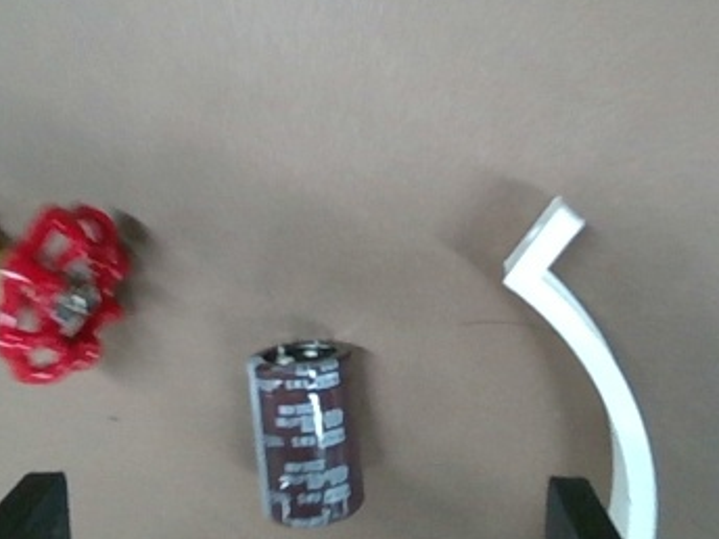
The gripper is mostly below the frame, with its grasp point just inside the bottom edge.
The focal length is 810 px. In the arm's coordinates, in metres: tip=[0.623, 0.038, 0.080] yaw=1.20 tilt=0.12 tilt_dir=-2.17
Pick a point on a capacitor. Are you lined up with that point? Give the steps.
Capacitor: at (306, 435)
Spot straight below the gripper: (347, 422)
Error right in the image ~ -0.011 m
Error up in the image ~ -0.002 m
Image right, in the arm's axes = (cos(yaw), sin(yaw)) = (cos(1.20), sin(1.20)) = (0.362, 0.932)
Image up, in the arm's axes = (-sin(yaw), cos(yaw)) = (-0.932, 0.362)
Move = error right * image right + error up * image up = -0.011 * (0.362, 0.932) + (-0.002) * (-0.932, 0.362) = (-0.002, -0.011) m
Target = tip + move = (0.623, 0.038) + (-0.002, -0.011) = (0.621, 0.027) m
Length of the move = sqrt((-0.002)**2 + (-0.011)**2) = 0.011 m
Lined up (within 0.02 m)? 0.011 < 0.02, so yes
